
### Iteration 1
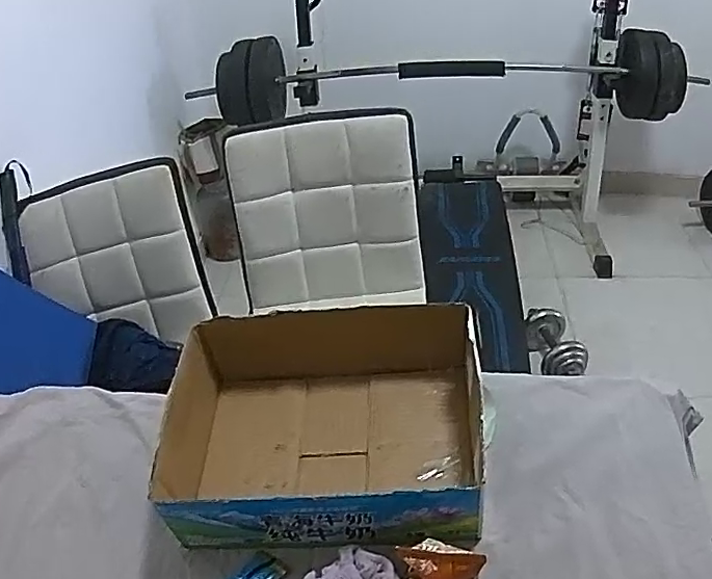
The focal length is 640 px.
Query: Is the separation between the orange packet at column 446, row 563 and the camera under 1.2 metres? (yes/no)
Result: Yes

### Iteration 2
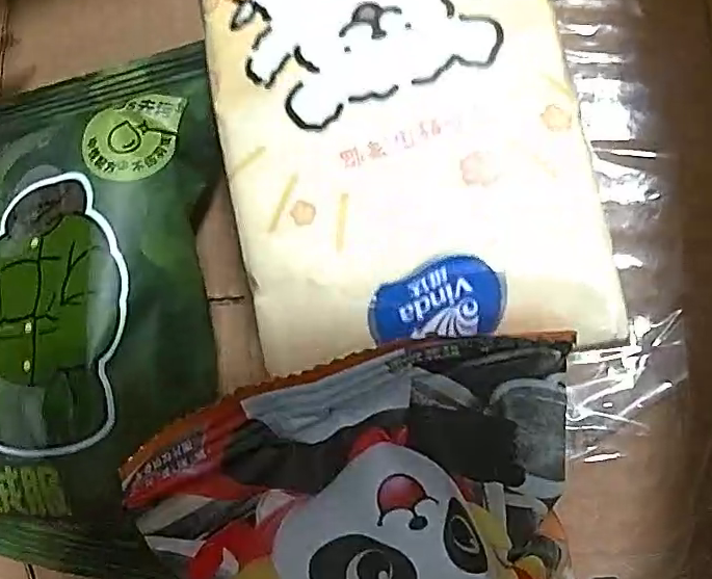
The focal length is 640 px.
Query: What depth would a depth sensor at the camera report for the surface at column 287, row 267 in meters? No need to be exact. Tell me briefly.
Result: Looks like 0.1 metres.

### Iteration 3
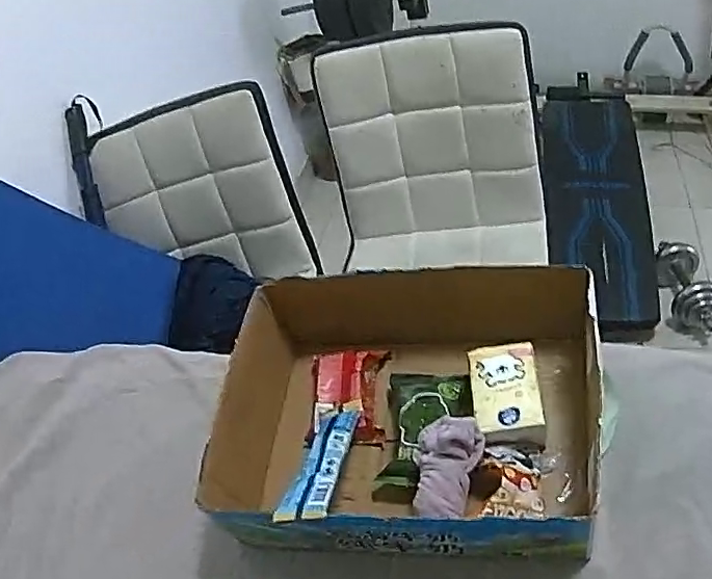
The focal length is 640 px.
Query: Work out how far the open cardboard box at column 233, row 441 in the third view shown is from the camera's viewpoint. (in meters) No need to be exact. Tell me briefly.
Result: Looks like 0.6 metres.
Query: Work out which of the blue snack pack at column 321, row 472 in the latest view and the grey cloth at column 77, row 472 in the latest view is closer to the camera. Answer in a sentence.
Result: The closer one is the blue snack pack.
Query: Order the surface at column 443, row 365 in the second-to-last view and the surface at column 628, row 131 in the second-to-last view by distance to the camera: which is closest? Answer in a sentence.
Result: That's the surface at column 443, row 365 in the second-to-last view.
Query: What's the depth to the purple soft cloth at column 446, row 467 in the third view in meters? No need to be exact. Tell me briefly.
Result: Depth: 0.5 metres.
